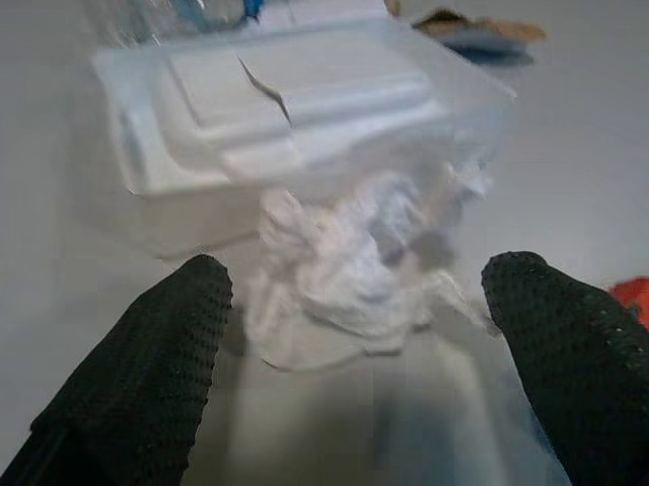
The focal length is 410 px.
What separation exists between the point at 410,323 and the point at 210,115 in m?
0.10

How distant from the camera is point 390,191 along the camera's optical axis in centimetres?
11.6

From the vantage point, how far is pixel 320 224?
4.46 inches

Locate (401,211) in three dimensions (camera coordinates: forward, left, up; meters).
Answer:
(0.116, -0.021, 0.009)

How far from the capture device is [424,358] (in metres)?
0.13

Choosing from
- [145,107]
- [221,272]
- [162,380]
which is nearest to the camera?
[162,380]

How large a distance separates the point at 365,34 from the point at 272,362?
0.545 feet

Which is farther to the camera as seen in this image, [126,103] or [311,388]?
[126,103]

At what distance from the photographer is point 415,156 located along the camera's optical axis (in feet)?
0.48

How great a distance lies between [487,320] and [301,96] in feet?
0.33

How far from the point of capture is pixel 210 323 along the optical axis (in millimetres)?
86

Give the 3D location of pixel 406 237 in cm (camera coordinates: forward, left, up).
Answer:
(12.0, -2.3, 0.2)

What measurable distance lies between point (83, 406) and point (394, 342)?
89mm

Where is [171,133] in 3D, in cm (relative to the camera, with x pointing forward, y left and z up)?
(14.6, 5.6, 4.0)

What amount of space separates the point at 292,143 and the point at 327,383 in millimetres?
81

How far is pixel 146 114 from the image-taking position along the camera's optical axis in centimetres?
15.7

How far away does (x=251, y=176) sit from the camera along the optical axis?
0.446 ft

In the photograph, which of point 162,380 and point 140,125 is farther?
point 140,125

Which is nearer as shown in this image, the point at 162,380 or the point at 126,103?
the point at 162,380

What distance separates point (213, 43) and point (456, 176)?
137 mm

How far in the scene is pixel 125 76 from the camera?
17.1 cm

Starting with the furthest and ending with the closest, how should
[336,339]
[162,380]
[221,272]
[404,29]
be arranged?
[404,29] > [336,339] > [221,272] > [162,380]

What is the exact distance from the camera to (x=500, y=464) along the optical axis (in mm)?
111
